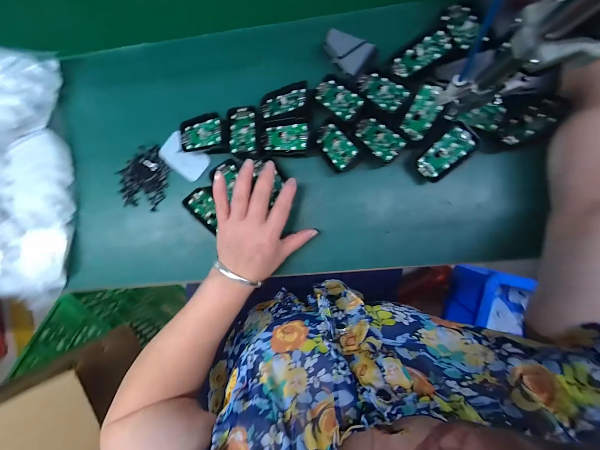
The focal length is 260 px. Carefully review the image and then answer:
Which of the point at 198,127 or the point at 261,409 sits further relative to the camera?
the point at 198,127

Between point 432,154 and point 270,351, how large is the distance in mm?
299

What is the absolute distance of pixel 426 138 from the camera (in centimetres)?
32.5

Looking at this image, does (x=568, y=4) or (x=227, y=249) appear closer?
(x=568, y=4)

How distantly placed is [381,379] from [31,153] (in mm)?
526

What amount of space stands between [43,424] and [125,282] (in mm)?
268

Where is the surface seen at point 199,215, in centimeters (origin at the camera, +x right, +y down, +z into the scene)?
(-13.7, -1.2, 35.1)

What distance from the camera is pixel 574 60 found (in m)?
0.141

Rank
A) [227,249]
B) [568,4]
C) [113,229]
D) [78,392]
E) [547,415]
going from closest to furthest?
[568,4] < [547,415] < [227,249] < [113,229] < [78,392]

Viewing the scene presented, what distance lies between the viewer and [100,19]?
0.610 meters

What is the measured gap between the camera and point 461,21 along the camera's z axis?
1.010 feet

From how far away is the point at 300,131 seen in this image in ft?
1.075

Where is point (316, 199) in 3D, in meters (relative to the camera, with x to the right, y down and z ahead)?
(0.025, -0.038, 0.395)

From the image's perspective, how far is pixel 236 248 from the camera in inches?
11.81

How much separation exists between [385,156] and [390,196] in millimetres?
60

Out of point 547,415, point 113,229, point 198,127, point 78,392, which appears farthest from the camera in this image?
point 78,392

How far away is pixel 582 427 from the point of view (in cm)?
16.2

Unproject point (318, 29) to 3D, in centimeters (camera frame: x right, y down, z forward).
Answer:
(2.4, -24.6, 32.6)

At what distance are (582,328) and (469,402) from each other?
0.374 feet

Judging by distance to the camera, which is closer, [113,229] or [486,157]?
[486,157]

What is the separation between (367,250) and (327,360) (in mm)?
184

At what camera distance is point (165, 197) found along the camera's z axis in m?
0.381

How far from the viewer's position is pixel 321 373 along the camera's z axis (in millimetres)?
230
